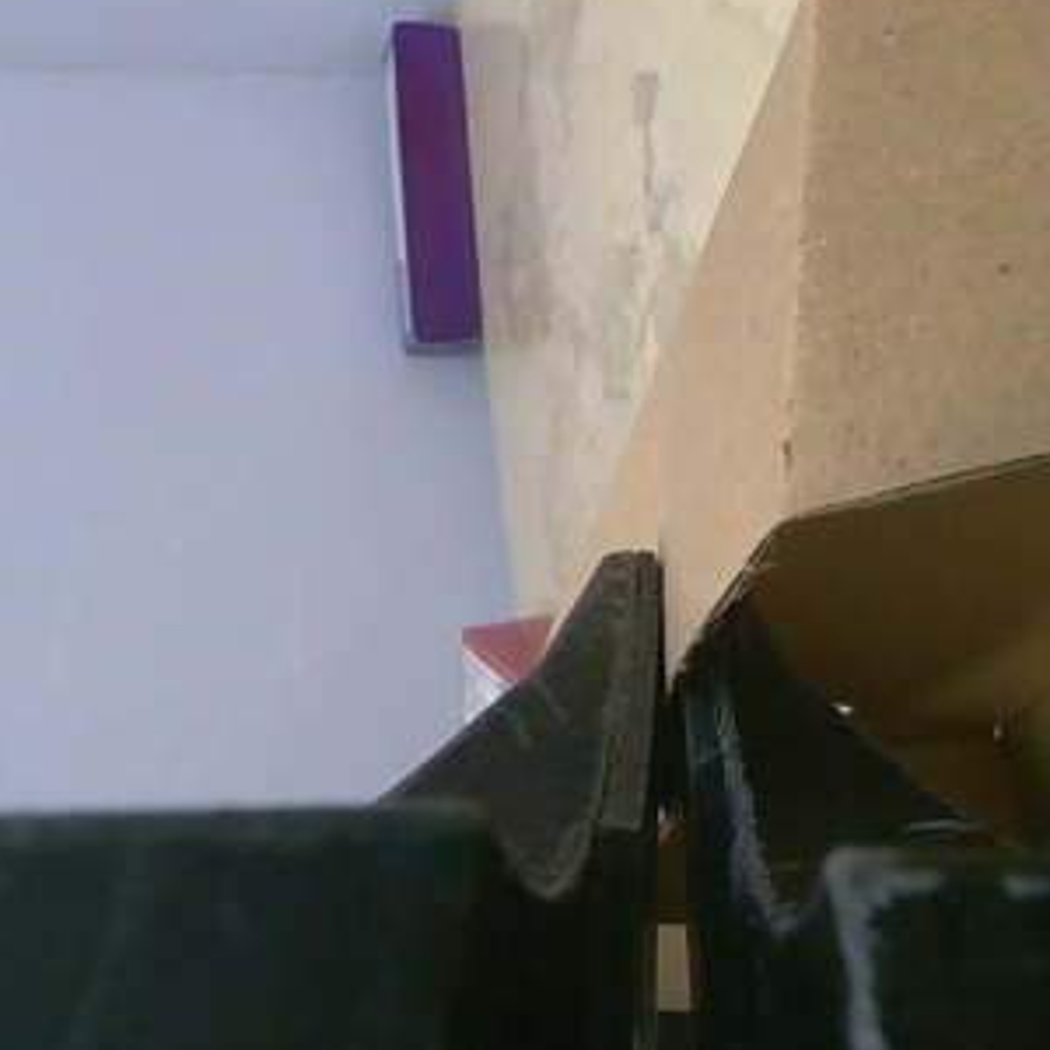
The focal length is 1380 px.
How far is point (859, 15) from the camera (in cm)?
9.6
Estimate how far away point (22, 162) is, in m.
0.786
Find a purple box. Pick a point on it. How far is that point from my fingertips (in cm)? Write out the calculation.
Where the fingertips would meet: pixel (673, 586), depth ≈ 14.9 cm
Purple box: pixel (435, 239), depth ≈ 78.4 cm
Ahead = object depth - fingertip depth = 78.4 - 14.9 = 63.5 cm
Right of the fingertips ≈ -14.1 cm
Down from the fingertips ≈ -12.1 cm
Total distance = sqrt(ahead^2 + right^2 + down^2) = sqrt(63.5^2 + (-14.1)^2 + (-12.1)^2) = 66.2 cm
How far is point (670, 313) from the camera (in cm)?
44.5
